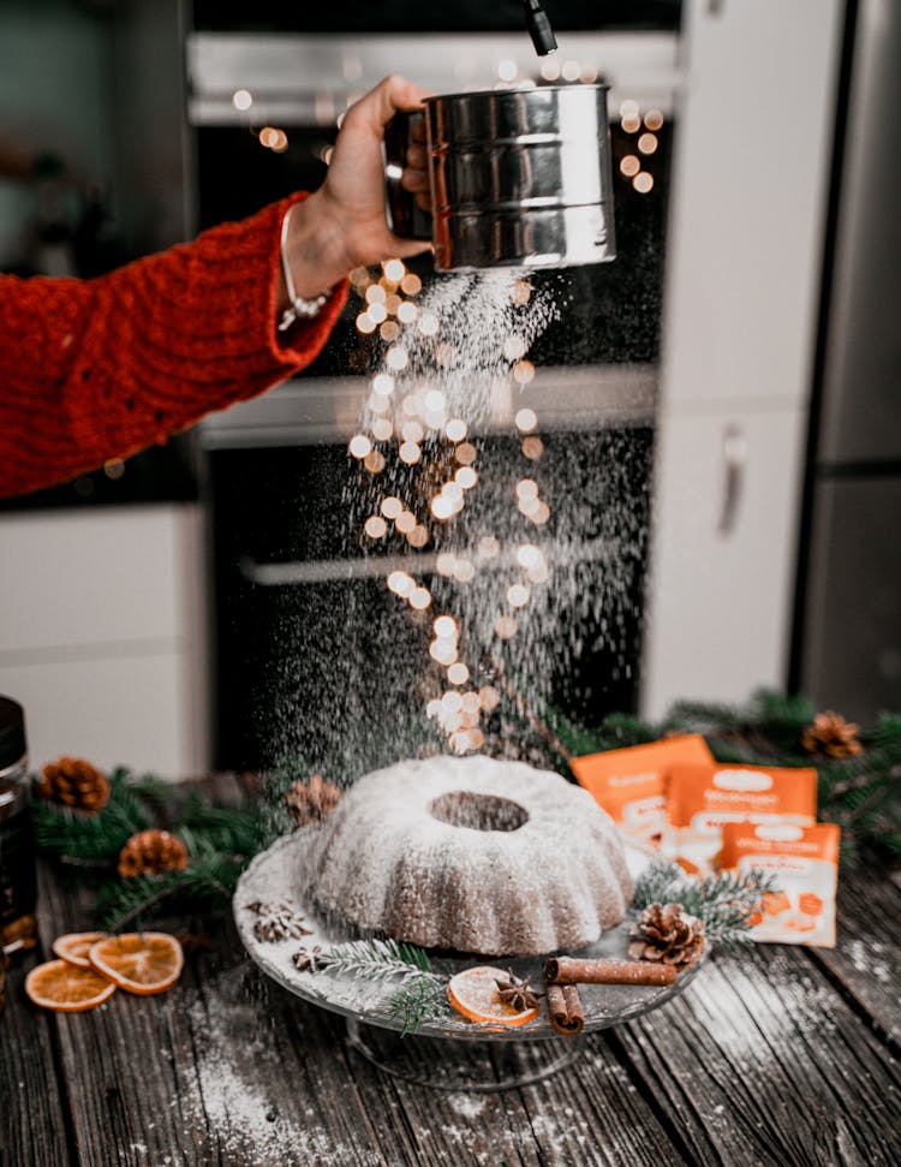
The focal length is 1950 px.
Question: Any idea how wide the cinnamon stick at (607, 971) is? Use a full sentence.
Answer: Edge to edge, the cinnamon stick at (607, 971) spans 1.3 centimetres.

Question: how long the orange packet at (731, 804) is? Use a full sentence.
Answer: The real-world length of the orange packet at (731, 804) comes to approximately 10.8 centimetres.

Question: How long is the cinnamon stick at (607, 971) in actual size? Use a full sentence.
Answer: The span of the cinnamon stick at (607, 971) along its longest direction is 7.6 centimetres.

Question: Which one is less deep in the scene, the orange packet at (731, 804) or the cinnamon stick at (607, 971)? Use a full sentence.
Answer: Between the cinnamon stick at (607, 971) and the orange packet at (731, 804), the nearer to the camera turns out to be the cinnamon stick.

